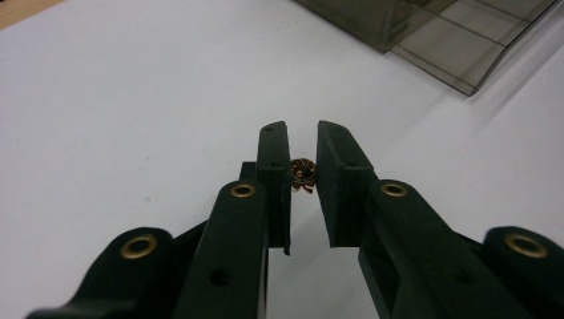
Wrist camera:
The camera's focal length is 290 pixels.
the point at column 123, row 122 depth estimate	17 cm
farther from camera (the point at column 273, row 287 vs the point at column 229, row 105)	The point at column 229, row 105
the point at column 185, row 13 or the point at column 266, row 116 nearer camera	The point at column 266, row 116
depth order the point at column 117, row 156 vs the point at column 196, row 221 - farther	The point at column 117, row 156
